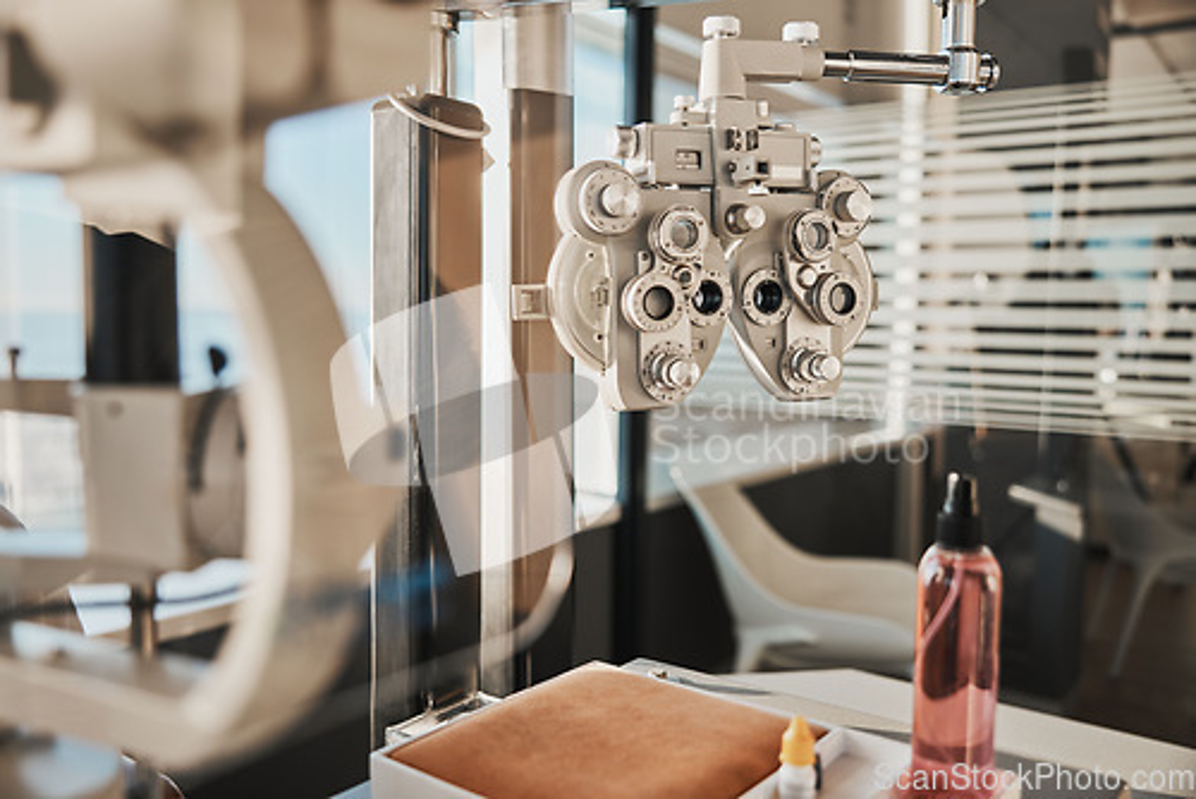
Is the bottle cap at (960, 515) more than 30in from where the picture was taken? Yes.
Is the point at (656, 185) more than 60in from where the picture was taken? No.
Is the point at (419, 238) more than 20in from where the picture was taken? Yes.
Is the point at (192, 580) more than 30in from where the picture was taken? Yes.
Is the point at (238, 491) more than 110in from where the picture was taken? No.
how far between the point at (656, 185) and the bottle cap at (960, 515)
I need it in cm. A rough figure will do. 30cm.
